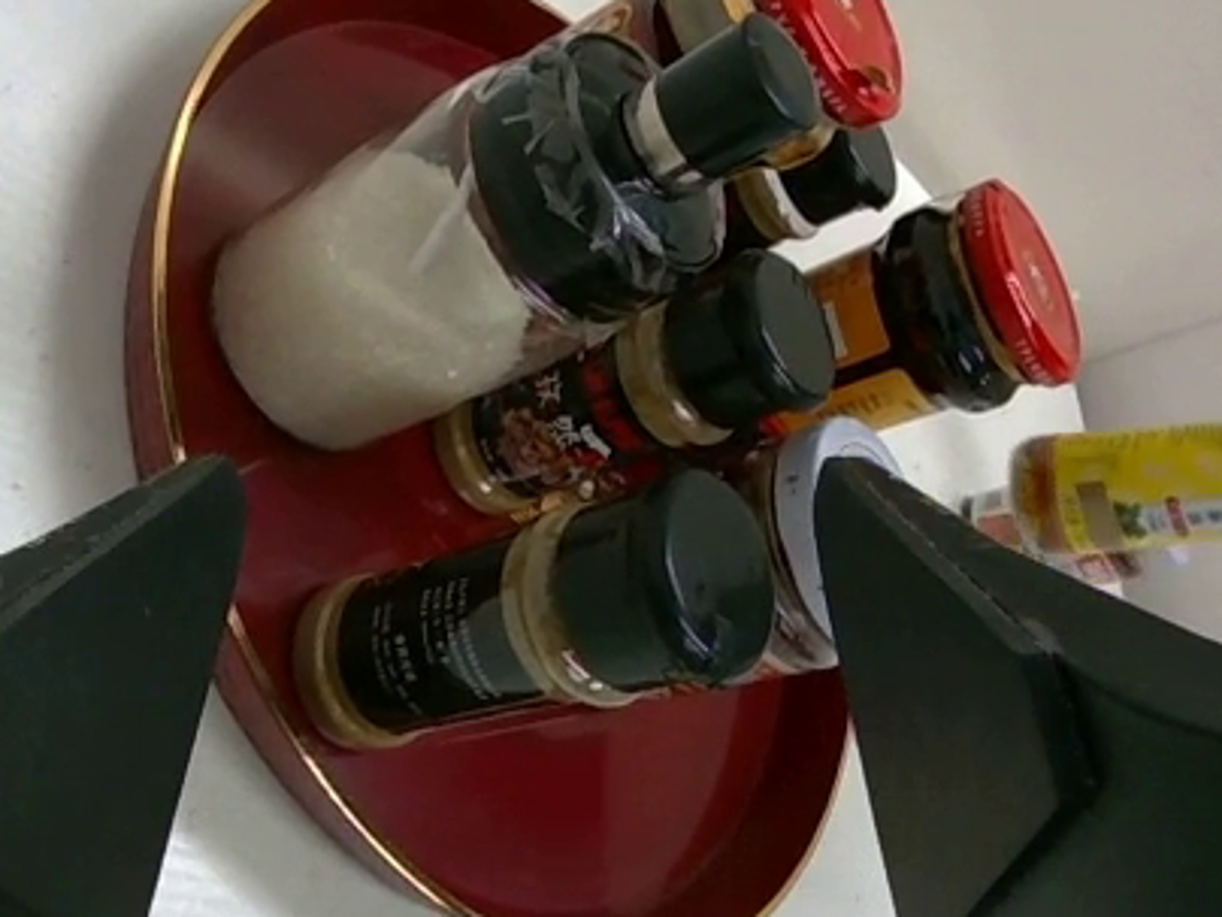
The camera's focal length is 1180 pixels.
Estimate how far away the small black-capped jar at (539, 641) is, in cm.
22.6
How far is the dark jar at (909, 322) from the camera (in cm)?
35.7
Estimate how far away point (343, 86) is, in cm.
34.4
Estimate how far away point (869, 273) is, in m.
0.35
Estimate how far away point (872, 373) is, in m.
0.36
